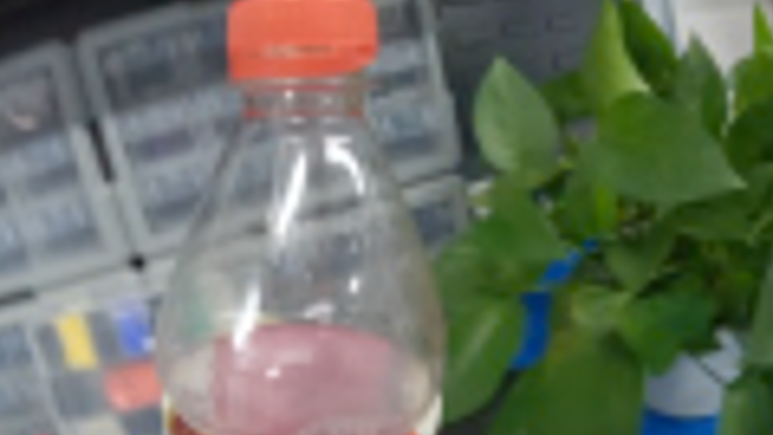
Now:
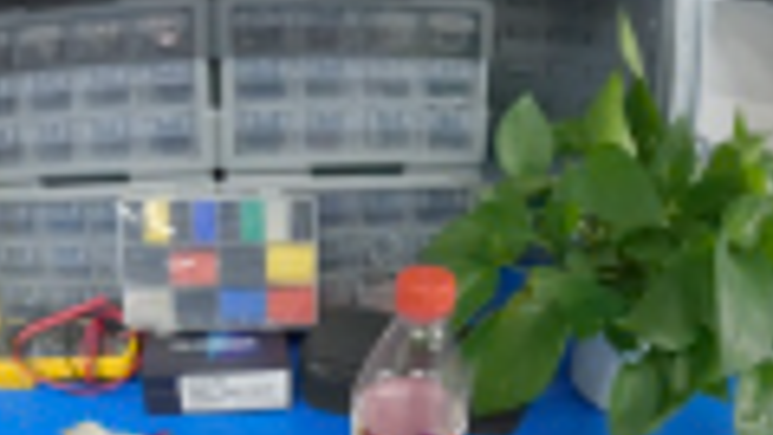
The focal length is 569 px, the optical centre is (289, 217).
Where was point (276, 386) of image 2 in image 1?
out of view
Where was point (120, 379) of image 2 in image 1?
out of view
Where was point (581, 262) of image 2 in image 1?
[630, 264]
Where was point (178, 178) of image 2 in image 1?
[92, 279]
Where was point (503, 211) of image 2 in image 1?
[510, 222]
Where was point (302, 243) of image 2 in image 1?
hidden
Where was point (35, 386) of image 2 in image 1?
out of view
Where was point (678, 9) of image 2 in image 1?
out of view
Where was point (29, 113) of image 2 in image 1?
out of view
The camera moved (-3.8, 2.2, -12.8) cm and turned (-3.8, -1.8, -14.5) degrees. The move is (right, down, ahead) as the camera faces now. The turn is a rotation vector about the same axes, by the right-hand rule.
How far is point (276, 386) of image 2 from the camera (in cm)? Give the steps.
Match in image 1: out of view, so can't triangulate
Depth by eye ≈ 51.5 cm
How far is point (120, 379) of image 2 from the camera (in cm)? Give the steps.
Match in image 1: out of view, so can't triangulate
Depth by eye ≈ 55.3 cm
